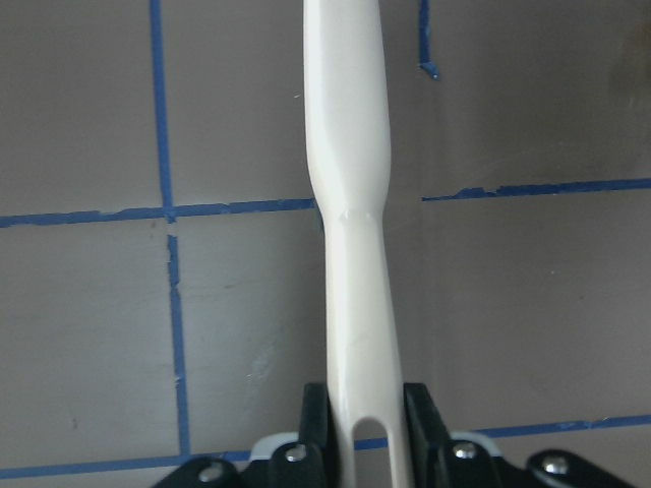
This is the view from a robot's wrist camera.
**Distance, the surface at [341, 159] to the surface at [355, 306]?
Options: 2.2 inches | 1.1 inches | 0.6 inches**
2.2 inches

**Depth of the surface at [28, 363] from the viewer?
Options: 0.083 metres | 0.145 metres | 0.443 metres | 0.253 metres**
0.443 metres

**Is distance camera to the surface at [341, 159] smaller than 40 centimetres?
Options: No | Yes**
Yes

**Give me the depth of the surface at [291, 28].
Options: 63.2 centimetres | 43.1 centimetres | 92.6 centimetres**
43.1 centimetres

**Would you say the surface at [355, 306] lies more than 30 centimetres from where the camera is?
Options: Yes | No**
No

